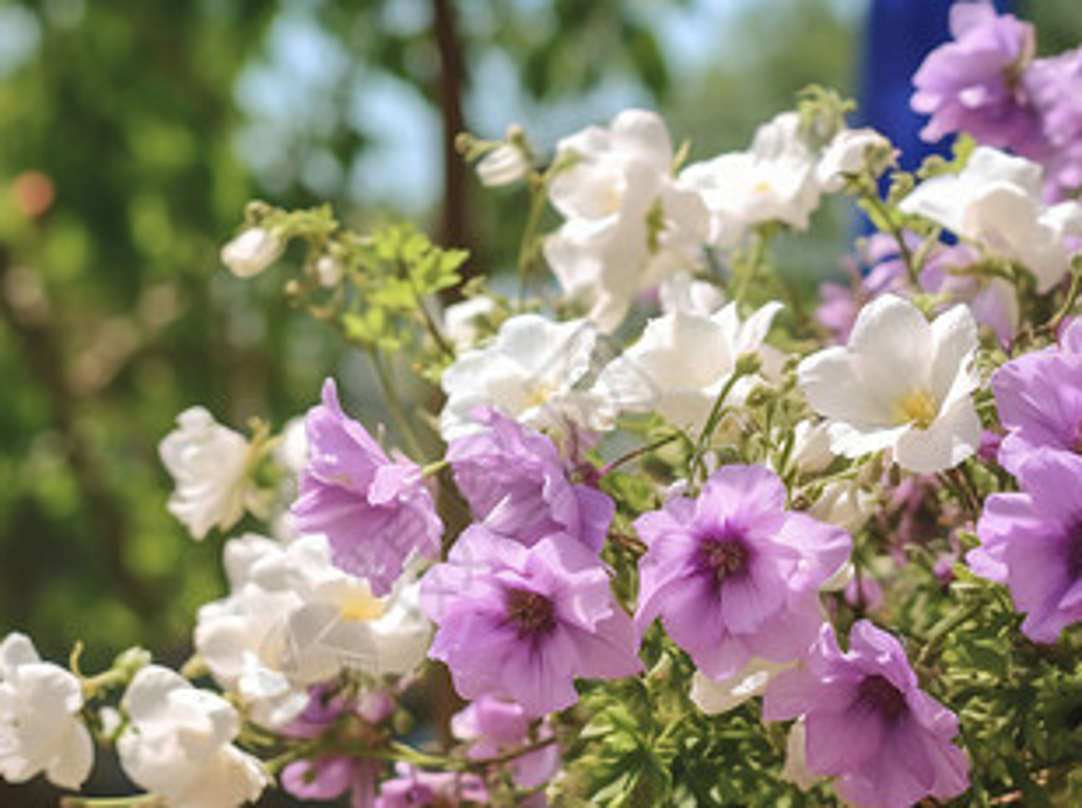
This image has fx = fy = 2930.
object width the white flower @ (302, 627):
6 cm
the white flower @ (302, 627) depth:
72 cm
